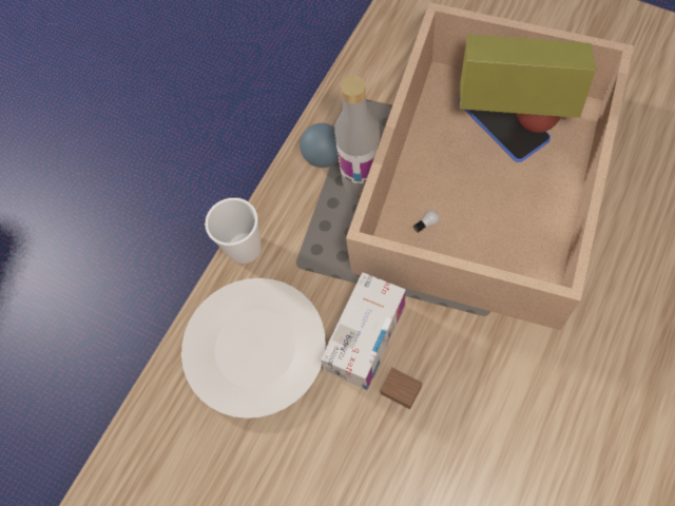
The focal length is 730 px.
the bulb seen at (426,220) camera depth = 1.04 m
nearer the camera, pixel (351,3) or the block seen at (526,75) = the block seen at (526,75)
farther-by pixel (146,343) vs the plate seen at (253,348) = 0.71 m
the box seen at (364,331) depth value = 0.93 m
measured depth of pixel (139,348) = 1.71 m
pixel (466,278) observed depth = 0.92 m
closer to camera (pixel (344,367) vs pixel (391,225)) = pixel (344,367)
